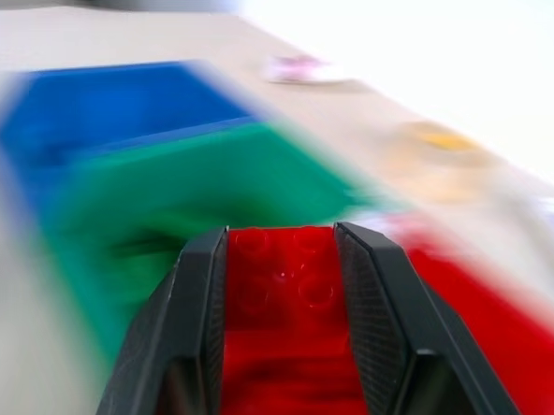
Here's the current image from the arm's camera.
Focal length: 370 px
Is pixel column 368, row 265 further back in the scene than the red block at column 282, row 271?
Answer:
nope
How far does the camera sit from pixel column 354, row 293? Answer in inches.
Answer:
3.2 in
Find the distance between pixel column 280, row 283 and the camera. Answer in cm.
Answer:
9.3 cm
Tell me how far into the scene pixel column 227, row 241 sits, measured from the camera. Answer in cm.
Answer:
9.3 cm
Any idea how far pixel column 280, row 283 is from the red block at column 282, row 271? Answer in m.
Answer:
0.003 m
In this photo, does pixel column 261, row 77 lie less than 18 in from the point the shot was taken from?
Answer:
nope
